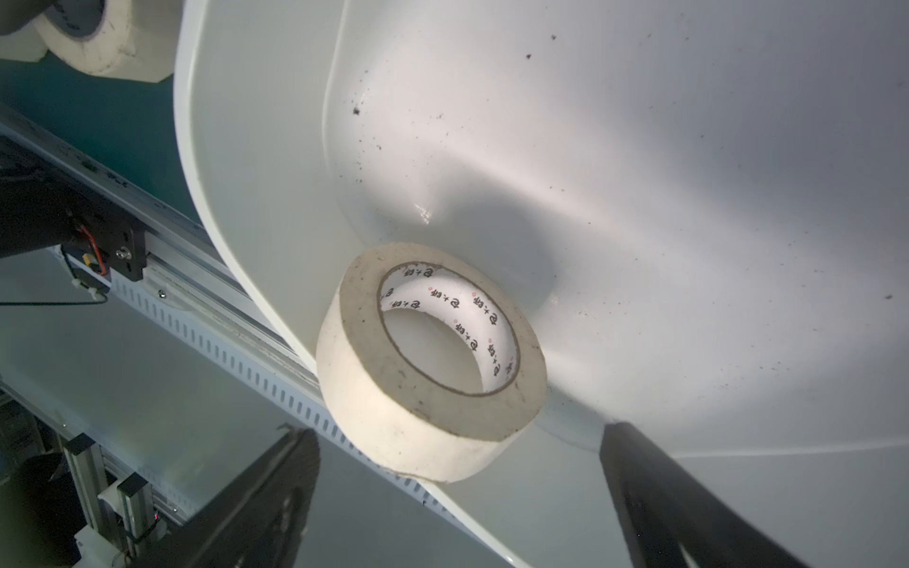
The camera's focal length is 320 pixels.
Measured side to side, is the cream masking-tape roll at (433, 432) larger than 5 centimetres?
yep
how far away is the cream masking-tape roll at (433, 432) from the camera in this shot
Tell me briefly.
The depth is 11.6 centimetres.
